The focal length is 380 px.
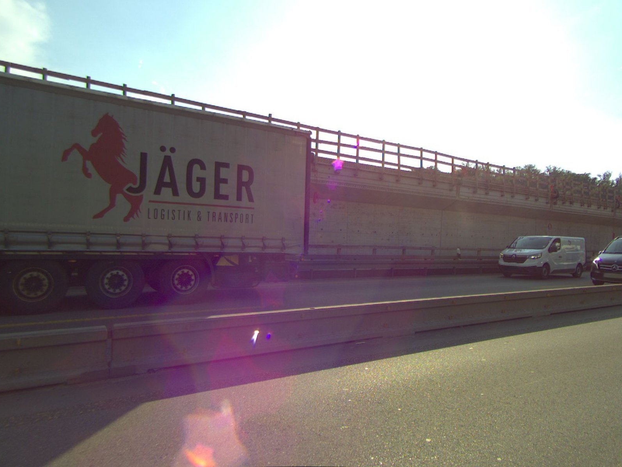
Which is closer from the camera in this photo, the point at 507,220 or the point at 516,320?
the point at 516,320

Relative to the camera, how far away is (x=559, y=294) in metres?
8.66

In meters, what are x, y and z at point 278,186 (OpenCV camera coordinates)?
(-0.76, -1.07, 9.10)

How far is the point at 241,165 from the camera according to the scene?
8.71 meters

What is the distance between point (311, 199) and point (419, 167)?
12.6 meters

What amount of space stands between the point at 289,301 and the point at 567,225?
30833 mm

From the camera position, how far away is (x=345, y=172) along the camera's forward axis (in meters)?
18.1

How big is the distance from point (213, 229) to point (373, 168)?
39.7 ft

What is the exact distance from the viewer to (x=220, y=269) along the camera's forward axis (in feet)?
28.8

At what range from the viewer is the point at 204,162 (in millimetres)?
8143

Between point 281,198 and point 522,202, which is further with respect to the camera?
point 522,202

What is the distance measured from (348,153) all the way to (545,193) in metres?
17.1

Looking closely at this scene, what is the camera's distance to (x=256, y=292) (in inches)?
373

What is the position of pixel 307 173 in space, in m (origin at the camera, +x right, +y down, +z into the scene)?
(-0.10, -1.43, 9.49)

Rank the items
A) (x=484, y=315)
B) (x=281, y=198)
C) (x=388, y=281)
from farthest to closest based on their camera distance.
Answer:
(x=388, y=281), (x=281, y=198), (x=484, y=315)

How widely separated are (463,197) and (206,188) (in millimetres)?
18291

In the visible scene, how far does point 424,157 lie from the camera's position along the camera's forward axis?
67.8ft

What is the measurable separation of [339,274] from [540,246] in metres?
9.35

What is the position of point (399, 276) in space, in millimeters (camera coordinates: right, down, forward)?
(3413, 1602, 14797)

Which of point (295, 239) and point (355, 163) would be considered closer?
point (295, 239)

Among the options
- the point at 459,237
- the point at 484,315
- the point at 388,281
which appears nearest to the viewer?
the point at 484,315

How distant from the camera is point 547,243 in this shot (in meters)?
17.2

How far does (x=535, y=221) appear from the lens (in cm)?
2831
